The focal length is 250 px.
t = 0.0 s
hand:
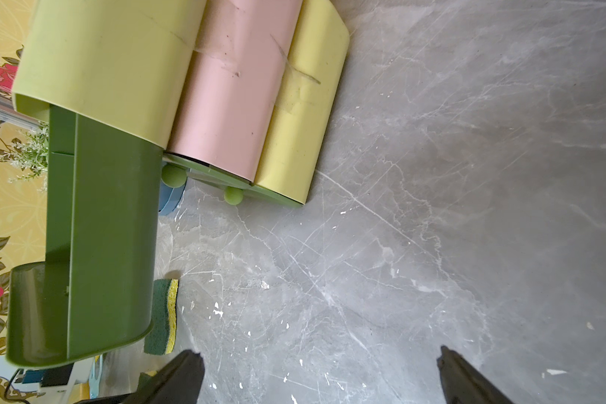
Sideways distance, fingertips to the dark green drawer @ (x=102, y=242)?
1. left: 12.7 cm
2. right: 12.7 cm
1
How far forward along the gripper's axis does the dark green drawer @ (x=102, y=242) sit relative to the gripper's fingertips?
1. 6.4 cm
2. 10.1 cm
1
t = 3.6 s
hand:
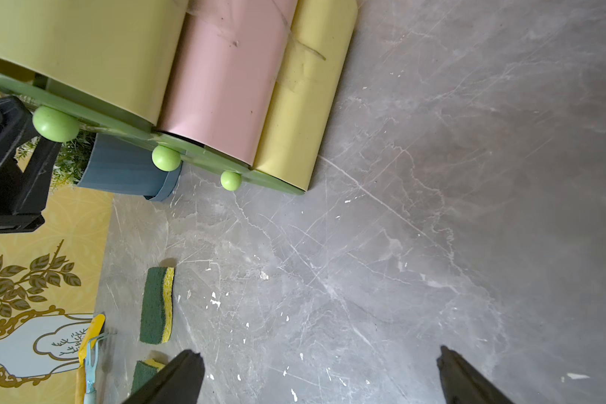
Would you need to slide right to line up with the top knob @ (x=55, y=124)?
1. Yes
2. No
2
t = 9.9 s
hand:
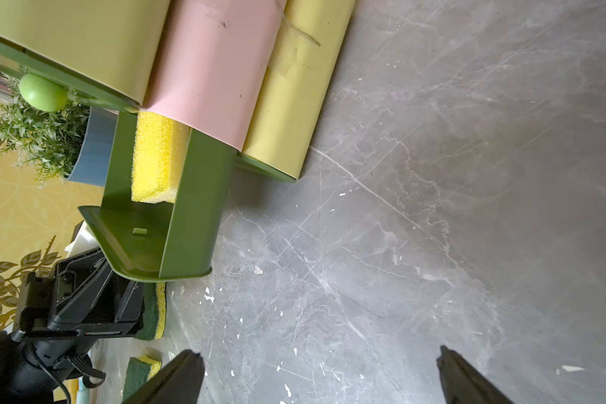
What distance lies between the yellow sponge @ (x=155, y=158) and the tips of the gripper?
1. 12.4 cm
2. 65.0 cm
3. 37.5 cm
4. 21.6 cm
4
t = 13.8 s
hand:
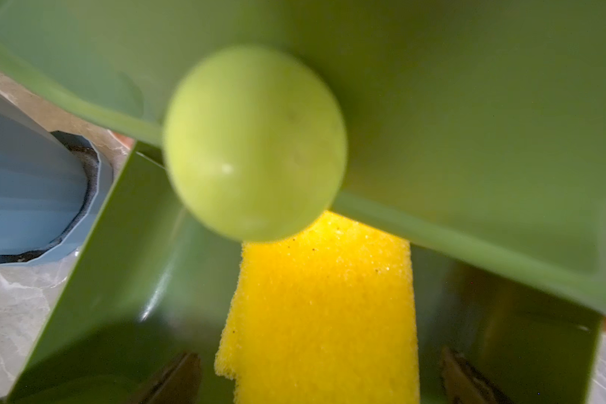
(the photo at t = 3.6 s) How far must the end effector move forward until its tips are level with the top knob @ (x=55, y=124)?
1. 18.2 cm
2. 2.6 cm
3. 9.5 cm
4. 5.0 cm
3
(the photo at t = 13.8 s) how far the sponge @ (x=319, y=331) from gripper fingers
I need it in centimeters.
1.2 cm
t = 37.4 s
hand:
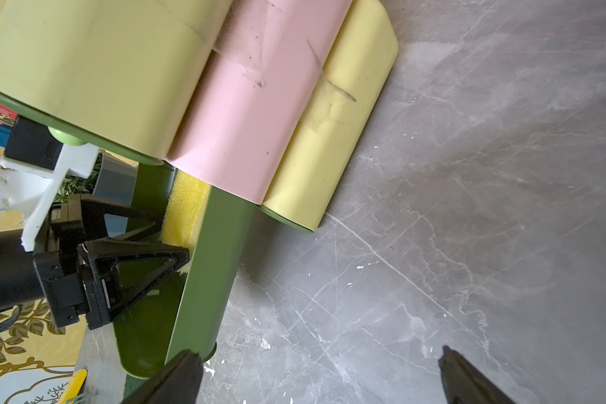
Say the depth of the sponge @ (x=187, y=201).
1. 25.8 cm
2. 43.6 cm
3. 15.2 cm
1
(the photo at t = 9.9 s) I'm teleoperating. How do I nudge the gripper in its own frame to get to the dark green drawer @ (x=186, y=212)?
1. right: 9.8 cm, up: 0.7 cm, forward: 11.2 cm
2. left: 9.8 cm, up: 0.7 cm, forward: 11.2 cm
2
